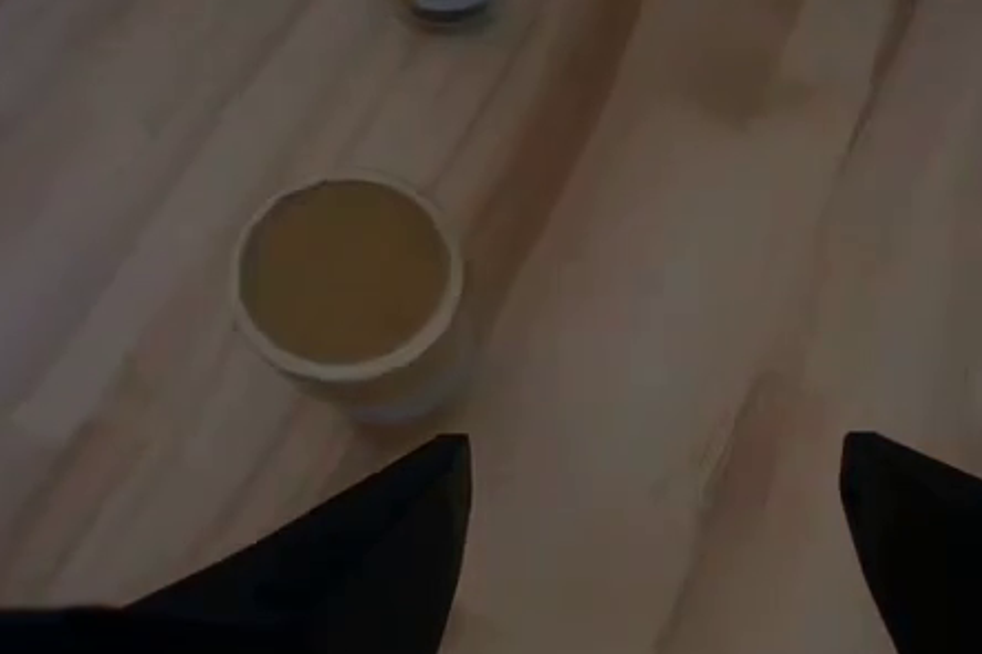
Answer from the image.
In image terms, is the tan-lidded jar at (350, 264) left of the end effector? Yes
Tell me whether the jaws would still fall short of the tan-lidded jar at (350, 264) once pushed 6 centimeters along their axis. Yes
